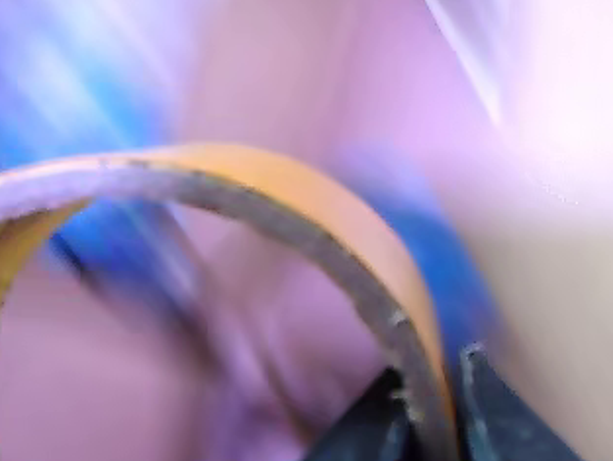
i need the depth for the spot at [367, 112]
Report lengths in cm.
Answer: 35.8
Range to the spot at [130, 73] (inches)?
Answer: 16.5
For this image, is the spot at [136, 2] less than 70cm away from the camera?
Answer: yep
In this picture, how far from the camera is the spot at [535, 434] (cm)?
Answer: 10.0
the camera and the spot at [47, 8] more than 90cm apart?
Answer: nope
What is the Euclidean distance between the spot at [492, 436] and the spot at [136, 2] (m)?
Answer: 0.363
